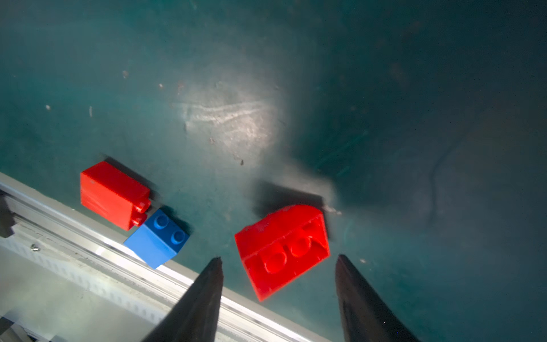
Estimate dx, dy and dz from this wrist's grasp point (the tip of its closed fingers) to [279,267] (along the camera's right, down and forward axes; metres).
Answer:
(0.004, 0.003, 0.008)

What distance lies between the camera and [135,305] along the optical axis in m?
0.230

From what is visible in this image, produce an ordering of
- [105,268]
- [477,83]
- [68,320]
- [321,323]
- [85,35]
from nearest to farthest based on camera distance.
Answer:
[477,83], [85,35], [321,323], [105,268], [68,320]

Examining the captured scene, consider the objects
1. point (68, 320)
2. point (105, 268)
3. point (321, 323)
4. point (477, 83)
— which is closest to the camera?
point (477, 83)

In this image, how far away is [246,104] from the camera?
0.315ft

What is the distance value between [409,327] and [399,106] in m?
0.157

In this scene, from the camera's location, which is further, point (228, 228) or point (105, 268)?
point (105, 268)

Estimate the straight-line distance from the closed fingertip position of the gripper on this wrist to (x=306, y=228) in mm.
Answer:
28

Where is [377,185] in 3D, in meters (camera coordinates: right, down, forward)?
(0.053, 0.012, 0.099)

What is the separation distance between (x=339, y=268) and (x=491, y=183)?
3.06 inches

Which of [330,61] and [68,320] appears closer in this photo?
[330,61]

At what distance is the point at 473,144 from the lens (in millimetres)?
82

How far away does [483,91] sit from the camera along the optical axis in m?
0.073

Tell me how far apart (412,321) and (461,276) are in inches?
2.09

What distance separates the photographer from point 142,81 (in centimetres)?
10.3

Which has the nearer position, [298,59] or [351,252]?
[298,59]

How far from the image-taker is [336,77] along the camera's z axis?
0.270ft

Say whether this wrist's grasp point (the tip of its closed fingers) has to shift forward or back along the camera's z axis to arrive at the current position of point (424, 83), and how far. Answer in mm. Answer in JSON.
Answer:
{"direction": "back", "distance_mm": 18}

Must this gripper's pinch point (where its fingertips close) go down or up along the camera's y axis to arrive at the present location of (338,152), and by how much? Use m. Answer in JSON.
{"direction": "up", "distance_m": 0.055}

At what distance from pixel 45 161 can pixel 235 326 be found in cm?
22.0

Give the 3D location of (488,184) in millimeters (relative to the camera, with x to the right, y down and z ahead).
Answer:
(98, 10, 87)

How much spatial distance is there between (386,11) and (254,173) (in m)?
0.089

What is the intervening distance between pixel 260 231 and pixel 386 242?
7.5cm

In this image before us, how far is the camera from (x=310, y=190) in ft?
0.359

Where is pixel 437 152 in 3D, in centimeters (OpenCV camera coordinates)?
(7.4, -0.4, 8.6)

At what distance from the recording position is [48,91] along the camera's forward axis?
0.121m

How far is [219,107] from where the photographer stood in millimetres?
100
